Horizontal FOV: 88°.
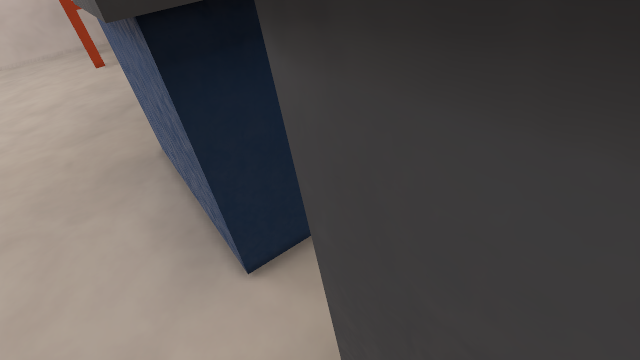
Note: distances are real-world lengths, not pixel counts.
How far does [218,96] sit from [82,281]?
2.665 feet

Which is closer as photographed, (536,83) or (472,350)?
(536,83)

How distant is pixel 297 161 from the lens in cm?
25.3

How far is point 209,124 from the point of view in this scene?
0.724 m

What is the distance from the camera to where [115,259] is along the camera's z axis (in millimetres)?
1115

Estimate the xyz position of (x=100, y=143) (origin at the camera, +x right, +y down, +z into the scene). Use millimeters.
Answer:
(-1283, -213, 1943)

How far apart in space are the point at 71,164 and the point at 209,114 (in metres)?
1.519

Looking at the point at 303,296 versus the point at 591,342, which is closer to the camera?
the point at 591,342

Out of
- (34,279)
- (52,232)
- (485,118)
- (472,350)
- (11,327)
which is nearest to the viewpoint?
(485,118)

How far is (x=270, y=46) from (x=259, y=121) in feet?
1.969

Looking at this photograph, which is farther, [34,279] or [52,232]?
[52,232]

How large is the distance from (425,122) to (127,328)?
1.031 m

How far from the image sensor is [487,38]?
93mm

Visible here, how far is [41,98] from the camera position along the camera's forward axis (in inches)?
118.10

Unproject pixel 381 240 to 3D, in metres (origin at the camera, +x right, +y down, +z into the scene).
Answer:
(0.037, 0.036, 0.199)

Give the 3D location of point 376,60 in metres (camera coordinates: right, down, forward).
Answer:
(0.023, -0.048, 0.133)

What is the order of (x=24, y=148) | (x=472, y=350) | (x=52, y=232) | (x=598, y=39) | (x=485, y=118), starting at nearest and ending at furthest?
(x=598, y=39) → (x=485, y=118) → (x=472, y=350) → (x=52, y=232) → (x=24, y=148)

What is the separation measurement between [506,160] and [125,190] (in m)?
1.644

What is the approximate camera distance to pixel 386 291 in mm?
226

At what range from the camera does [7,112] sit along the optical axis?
279.9cm

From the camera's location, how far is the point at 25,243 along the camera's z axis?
4.157 ft

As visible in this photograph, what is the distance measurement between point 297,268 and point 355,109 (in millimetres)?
857

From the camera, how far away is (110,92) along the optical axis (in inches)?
110.29
